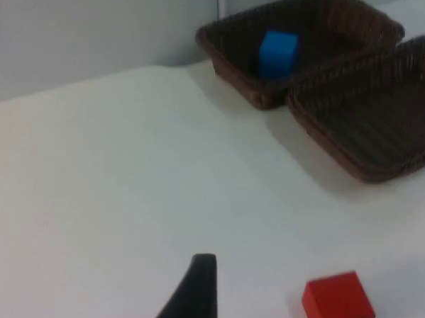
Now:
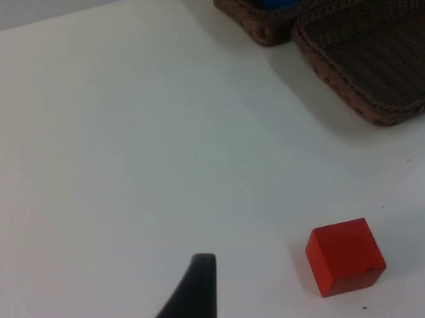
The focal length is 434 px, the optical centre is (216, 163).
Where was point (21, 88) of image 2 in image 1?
[40, 150]
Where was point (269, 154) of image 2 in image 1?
[267, 209]
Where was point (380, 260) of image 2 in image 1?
[369, 311]
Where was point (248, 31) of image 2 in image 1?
[247, 97]
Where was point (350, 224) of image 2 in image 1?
[342, 276]
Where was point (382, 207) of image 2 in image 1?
[373, 260]
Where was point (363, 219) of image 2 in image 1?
[354, 271]
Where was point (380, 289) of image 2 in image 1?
out of view
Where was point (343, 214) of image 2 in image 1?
[336, 267]
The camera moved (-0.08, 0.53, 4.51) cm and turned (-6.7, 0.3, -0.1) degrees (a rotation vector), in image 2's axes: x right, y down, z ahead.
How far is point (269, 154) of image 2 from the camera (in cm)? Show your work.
In image 1: (267, 209)
Lens distortion: small
Corrected for the turn = (267, 209) rotated by (6.7, -0.3, 0.1) degrees = (264, 158)
Disparity in x = 264 - 269 = -5 px, too small to triangulate
Estimated depth ~ 50.3 cm
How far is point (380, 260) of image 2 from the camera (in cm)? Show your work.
In image 1: (369, 311)
Lens distortion: small
Corrected for the turn = (369, 311) rotated by (6.7, -0.3, 0.1) degrees = (361, 256)
Disparity in x = 361 - 380 = -19 px
Pixels from centre = 361 - 216 = 145 px
Depth = (focal length * move right - pixels from centre * move ahead) / disparity = (434 * (-0.08) - 145 * 4.51) / (-19) = (-34.72 - 653.95) / (-19) = -688.67 / (-19) = 36.2 cm
